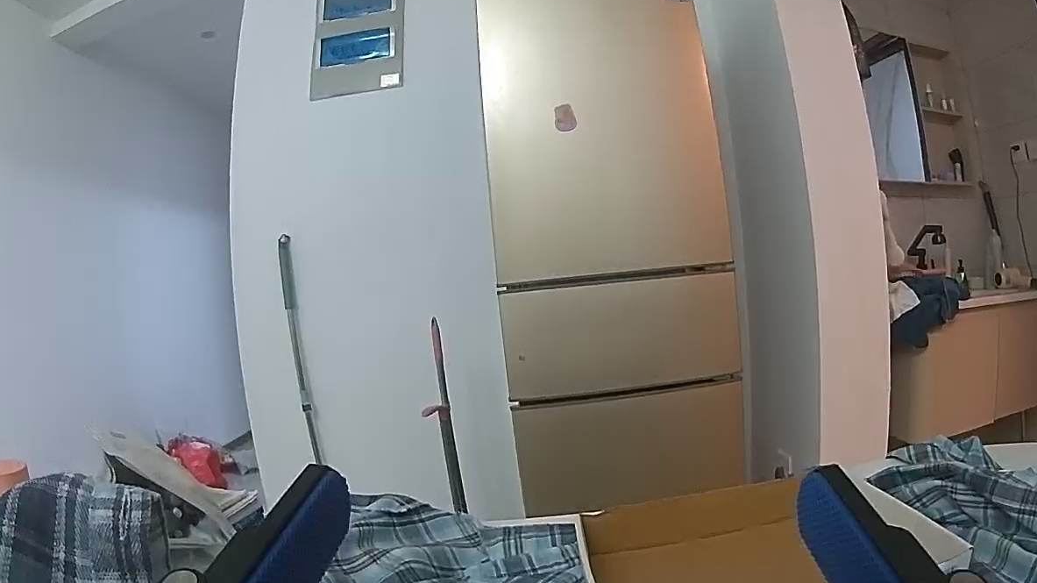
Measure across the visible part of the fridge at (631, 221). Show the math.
Physical size ≈ 50.9 cm
Edges: (495, 236), (726, 212)
Size in pixels = √((726 − 495)² + (236 − 212)²) = 232 px
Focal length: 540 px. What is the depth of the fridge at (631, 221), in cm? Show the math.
Distance from the camera = focal length × physical size / size in pixels = 540 × 50.9 / 232 = 118.5 cm
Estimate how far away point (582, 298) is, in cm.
112.9
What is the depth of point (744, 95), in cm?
152.2
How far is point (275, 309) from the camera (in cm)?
155.5
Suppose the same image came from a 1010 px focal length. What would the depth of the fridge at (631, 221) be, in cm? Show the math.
Distance from the camera = focal length × physical size / size in pixels = 1010 × 50.9 / 232 = 221.6 cm
